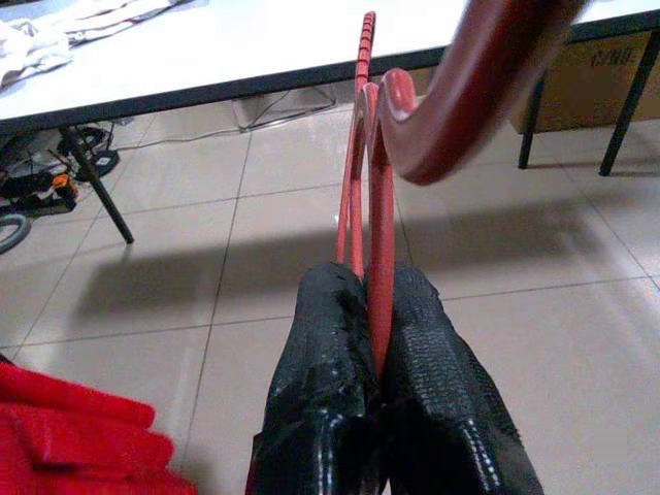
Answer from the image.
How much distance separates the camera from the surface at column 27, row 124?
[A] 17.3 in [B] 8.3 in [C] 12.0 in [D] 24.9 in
[A]
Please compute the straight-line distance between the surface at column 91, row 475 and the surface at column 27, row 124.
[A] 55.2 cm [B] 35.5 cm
[B]
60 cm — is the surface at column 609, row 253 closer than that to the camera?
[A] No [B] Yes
[A]
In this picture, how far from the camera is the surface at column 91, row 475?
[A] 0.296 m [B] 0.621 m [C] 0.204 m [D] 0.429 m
[A]
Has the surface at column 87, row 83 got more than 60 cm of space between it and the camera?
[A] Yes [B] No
[B]
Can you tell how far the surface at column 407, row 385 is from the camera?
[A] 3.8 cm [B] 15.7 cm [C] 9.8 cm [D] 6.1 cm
[D]
